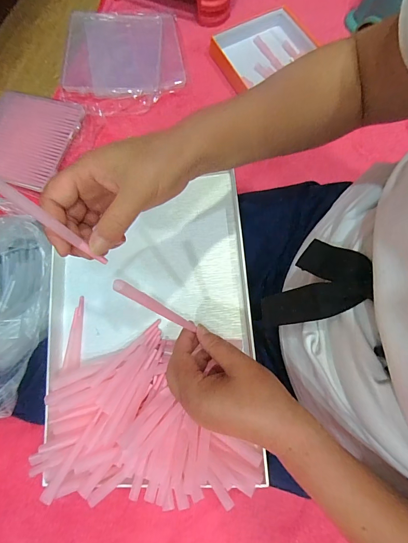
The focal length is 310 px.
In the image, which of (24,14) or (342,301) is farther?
(24,14)

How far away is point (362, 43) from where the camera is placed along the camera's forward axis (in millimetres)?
292

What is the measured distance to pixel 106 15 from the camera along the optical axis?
67.7cm

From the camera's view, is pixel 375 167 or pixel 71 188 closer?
pixel 71 188

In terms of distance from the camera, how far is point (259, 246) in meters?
0.39

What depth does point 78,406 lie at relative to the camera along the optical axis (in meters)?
0.35

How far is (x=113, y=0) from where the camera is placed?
72.2 centimetres

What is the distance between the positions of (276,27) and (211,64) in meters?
0.17

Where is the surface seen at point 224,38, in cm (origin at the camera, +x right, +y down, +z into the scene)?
(4.4, -51.6, 67.9)

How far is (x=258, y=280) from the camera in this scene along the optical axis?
39.4 cm

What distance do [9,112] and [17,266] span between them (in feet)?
1.29

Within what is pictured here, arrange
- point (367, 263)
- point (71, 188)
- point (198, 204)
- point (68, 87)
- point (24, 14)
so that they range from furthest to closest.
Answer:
1. point (24, 14)
2. point (68, 87)
3. point (198, 204)
4. point (367, 263)
5. point (71, 188)

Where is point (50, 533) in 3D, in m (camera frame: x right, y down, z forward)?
(-0.233, 0.395, 0.466)

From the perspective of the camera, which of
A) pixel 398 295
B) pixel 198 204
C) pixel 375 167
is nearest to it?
pixel 398 295

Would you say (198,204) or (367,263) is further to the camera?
(198,204)

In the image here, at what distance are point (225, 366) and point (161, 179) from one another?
0.565ft

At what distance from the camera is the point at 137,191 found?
0.23 m

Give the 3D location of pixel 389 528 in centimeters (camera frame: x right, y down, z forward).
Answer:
(12.8, 17.9, 23.1)

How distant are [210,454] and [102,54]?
0.78 m

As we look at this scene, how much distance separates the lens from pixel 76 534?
0.47m

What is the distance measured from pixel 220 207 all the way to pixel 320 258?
0.17m

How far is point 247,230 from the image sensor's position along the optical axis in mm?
391

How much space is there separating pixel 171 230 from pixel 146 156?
19.1cm
